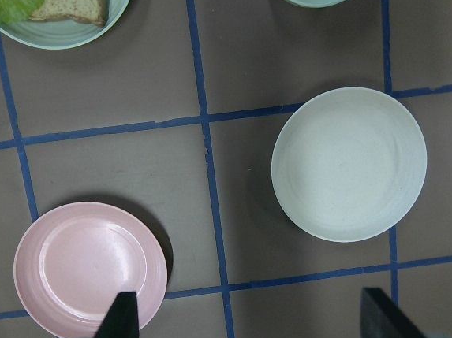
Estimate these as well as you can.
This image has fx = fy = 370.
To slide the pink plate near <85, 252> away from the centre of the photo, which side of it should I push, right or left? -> right
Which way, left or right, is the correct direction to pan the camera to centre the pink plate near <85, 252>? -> left
